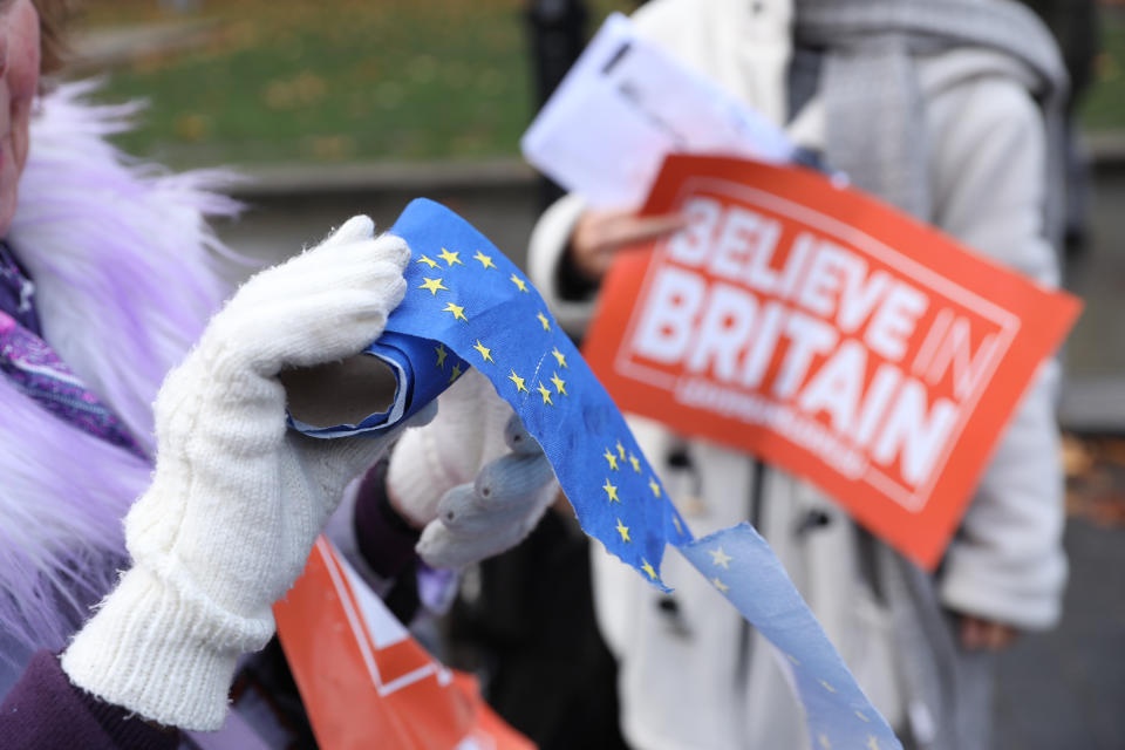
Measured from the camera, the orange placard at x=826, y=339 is 1.45 meters away.
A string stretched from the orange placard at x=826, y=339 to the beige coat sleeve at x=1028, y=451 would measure 0.22 meters.
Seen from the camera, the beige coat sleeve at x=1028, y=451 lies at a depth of 1.51 meters.
